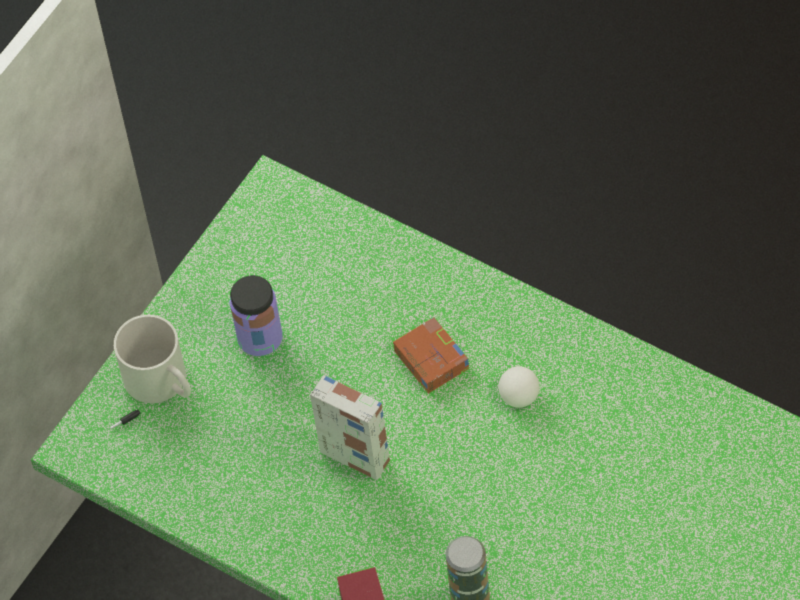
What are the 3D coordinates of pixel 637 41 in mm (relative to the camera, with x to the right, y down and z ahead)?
(429, -467, 5957)

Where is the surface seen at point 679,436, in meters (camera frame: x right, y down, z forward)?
(0.385, 0.188, 4.535)

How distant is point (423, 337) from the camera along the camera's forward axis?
15.137 ft

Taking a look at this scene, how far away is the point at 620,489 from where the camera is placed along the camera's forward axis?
4.50m

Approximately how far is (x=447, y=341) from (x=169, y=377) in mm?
391

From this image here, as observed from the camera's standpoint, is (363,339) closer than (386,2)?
Yes

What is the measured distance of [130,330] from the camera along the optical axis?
460.2 centimetres

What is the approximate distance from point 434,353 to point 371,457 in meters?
0.20

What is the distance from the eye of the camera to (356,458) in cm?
450.8

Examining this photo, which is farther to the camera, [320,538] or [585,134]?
[585,134]

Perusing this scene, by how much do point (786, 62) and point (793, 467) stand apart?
1565 millimetres

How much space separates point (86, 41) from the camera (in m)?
4.81

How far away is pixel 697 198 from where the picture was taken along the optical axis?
227.10 inches

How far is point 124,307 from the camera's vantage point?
533.4 cm

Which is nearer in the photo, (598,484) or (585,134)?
(598,484)

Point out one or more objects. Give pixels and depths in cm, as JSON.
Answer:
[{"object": "mug", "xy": [151, 359], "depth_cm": 465.3}, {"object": "can", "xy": [467, 569], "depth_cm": 430.0}]

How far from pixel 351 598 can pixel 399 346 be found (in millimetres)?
409

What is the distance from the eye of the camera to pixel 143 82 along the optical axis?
5.98 metres
